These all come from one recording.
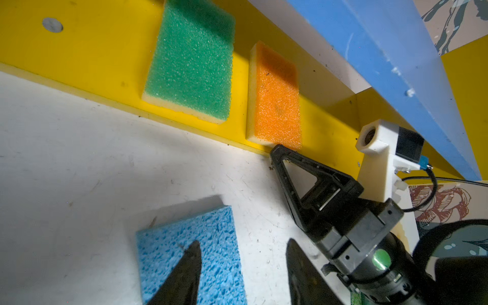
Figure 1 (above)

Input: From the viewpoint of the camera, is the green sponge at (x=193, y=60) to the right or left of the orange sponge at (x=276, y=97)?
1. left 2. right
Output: 1
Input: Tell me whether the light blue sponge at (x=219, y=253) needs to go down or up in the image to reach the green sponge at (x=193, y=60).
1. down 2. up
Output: 2
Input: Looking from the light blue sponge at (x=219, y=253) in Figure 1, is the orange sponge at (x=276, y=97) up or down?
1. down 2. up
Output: 2
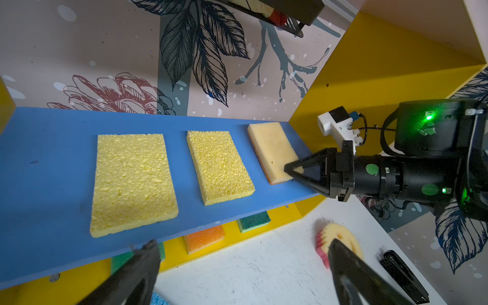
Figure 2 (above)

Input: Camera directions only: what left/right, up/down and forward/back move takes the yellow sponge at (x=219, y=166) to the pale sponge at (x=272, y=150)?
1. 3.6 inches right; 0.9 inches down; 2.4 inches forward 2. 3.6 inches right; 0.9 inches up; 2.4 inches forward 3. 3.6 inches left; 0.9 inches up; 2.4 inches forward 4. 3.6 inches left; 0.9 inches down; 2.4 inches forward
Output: 2
